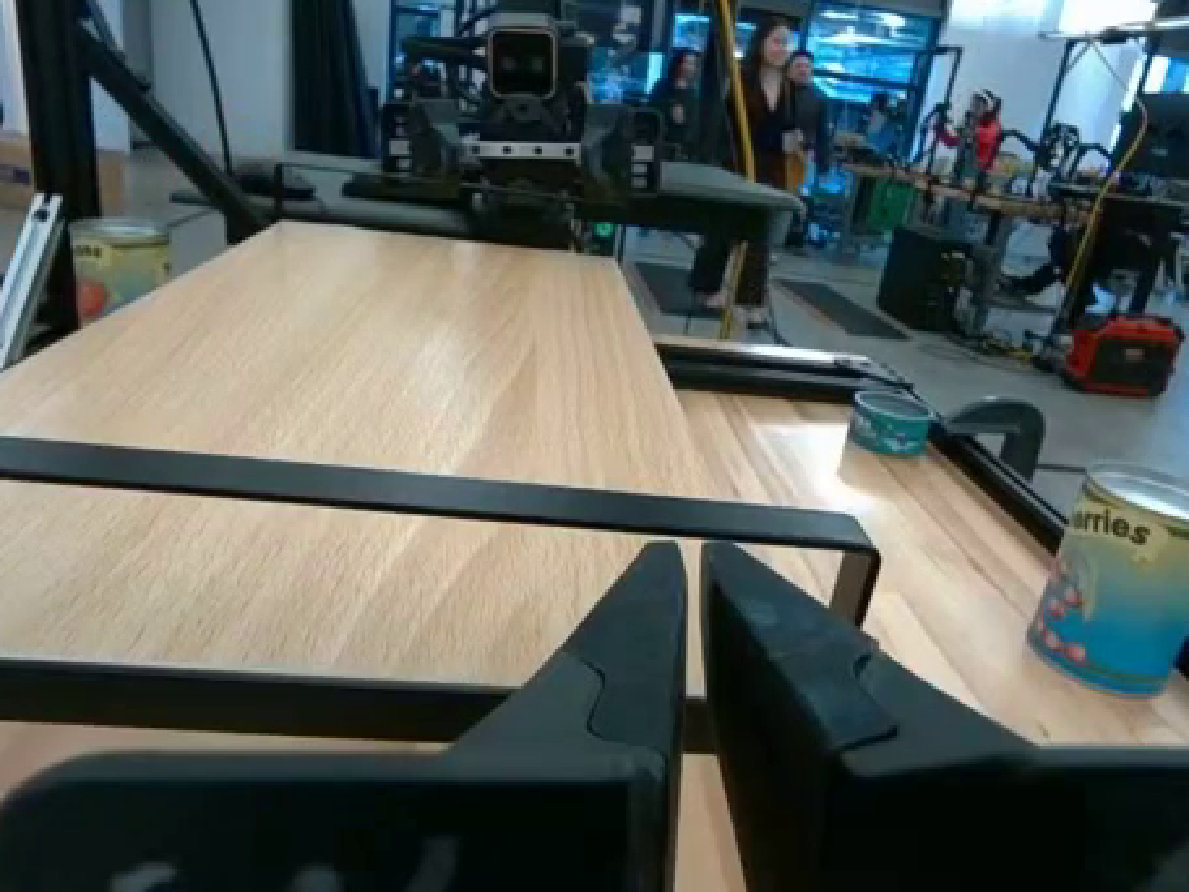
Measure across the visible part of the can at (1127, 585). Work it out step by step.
Real span ≈ 10.9 cm
Edge pixels: (1090, 684), (1170, 477)
Span in pixels = √((1170 - 1090)² + (684 - 477)²) = 222 px
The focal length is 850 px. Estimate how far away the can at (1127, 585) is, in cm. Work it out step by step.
Distance = focal length × real span / span in pixels = 850 × 10.9 / 222 = 41.7 cm
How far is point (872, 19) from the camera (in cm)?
470.1
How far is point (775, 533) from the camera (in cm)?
13.0
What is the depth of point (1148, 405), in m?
4.271
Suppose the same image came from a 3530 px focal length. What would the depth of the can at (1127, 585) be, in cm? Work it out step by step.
Distance = focal length × real span / span in pixels = 3530 × 10.9 / 222 = 173.3 cm
